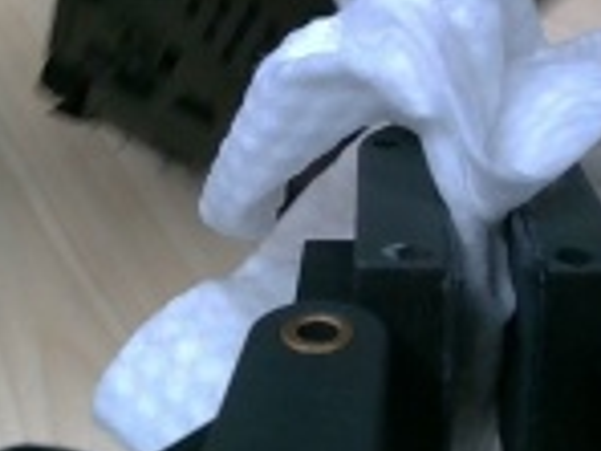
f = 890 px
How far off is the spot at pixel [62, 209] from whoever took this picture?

Approximately 24.6 cm

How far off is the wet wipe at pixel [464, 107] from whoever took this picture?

Approximately 8.8 cm

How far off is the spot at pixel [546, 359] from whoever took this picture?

Approximately 7.4 cm

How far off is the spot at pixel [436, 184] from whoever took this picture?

Approximately 8.8 cm

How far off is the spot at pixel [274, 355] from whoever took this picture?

Approximately 6.8 cm

